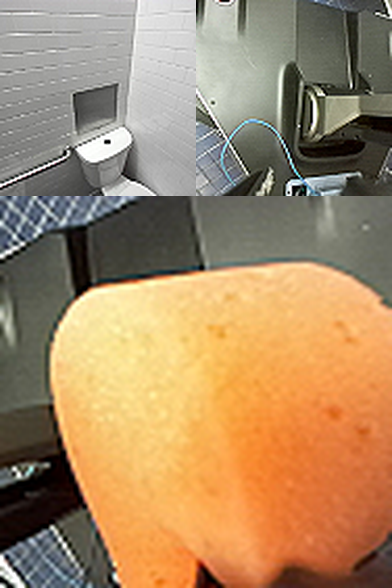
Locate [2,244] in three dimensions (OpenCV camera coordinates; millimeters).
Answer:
(-478, -365, 874)

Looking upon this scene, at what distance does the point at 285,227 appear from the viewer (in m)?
0.39

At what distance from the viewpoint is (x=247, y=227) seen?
0.41m

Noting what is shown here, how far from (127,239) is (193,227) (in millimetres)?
105

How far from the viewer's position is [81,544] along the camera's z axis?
0.51m

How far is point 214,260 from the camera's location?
0.42 meters

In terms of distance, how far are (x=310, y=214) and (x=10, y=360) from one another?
459mm

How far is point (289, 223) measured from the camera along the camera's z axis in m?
0.39

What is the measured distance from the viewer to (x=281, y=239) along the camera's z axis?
0.39 m

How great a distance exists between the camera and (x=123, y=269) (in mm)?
512

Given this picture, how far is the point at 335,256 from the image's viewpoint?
1.232 ft

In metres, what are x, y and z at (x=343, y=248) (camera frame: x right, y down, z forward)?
(0.148, -0.144, 0.372)

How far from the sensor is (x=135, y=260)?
505mm

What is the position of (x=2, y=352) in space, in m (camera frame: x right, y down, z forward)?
(-0.306, -0.062, 0.558)
